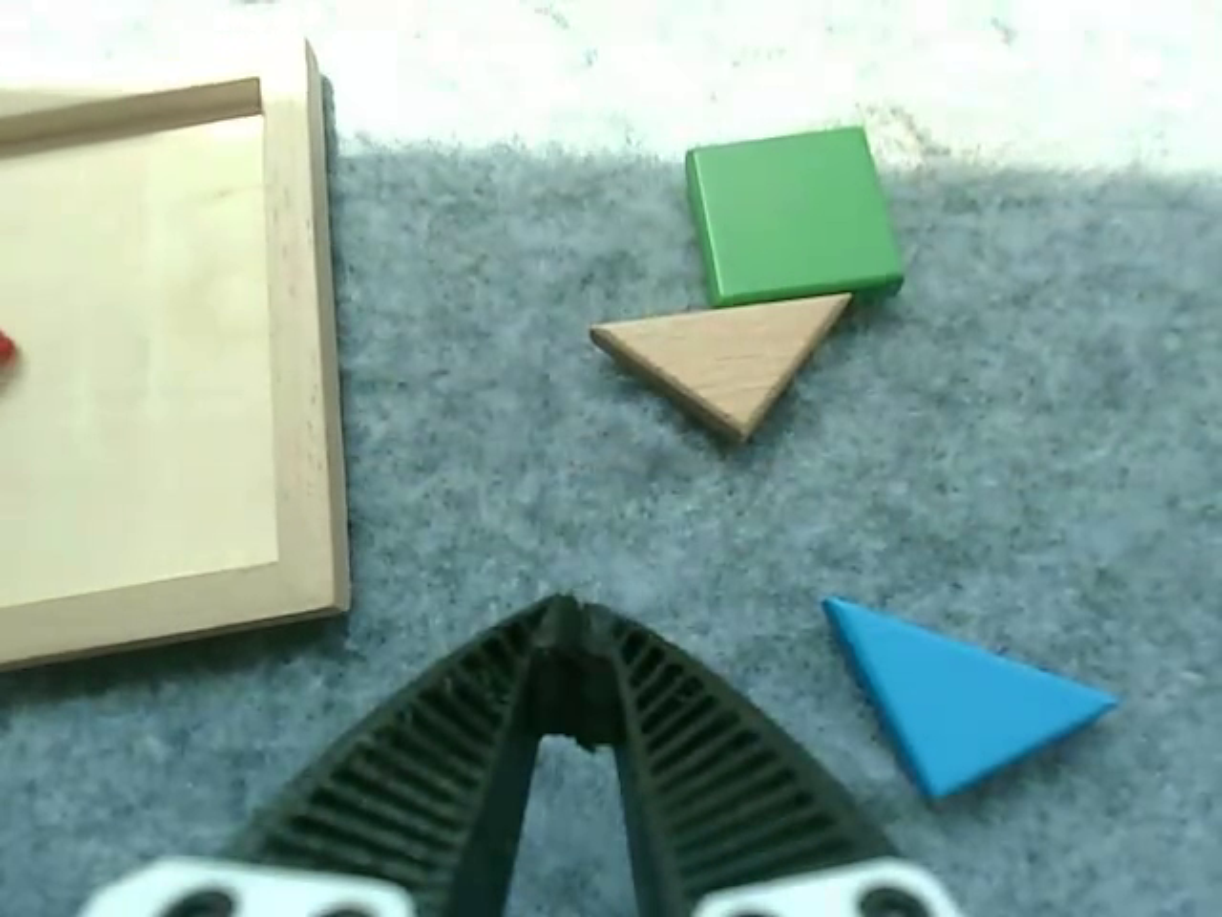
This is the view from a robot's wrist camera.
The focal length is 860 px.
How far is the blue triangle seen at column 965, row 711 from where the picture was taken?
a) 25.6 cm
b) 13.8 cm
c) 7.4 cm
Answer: b) 13.8 cm
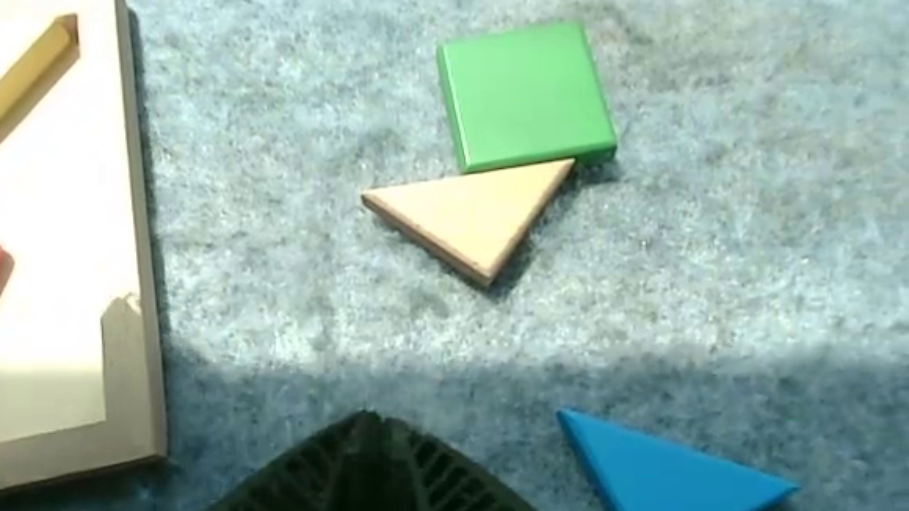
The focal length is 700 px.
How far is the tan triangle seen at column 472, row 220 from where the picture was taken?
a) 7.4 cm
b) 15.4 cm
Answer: b) 15.4 cm
